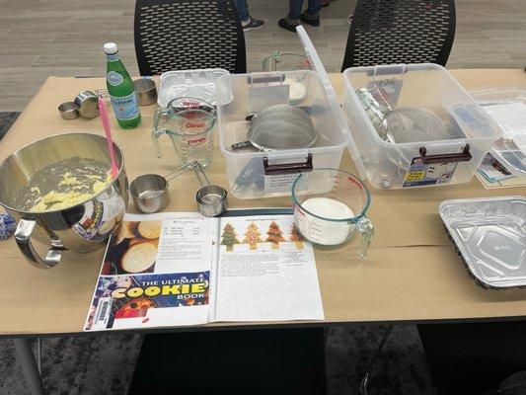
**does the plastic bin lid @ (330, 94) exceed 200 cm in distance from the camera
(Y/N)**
N

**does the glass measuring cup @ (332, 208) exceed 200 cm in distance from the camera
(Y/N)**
N

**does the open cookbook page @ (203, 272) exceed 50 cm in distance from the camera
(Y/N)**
Y

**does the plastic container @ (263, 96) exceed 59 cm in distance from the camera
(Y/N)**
Y

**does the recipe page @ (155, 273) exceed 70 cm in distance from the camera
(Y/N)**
Y

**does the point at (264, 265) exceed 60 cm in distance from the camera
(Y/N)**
Y

